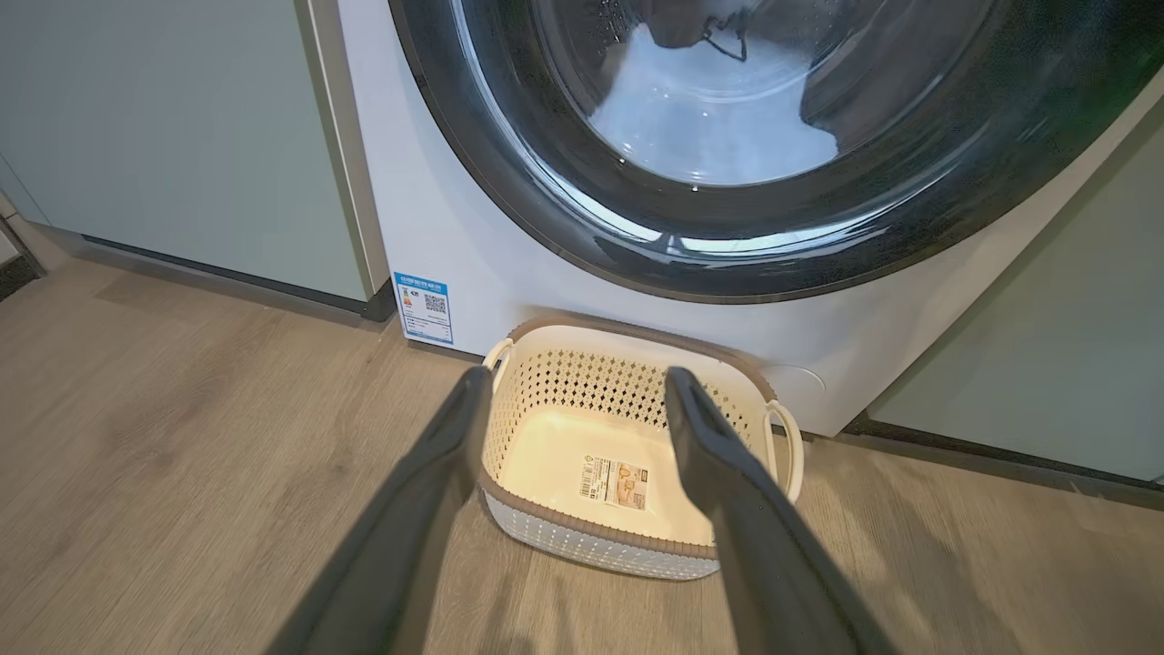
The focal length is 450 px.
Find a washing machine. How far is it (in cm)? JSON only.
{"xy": [753, 176], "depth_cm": 36.1}
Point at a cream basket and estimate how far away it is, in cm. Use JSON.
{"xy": [579, 412], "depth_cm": 58.1}
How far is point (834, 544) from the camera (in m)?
0.51
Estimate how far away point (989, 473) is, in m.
0.60
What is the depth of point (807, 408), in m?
0.55
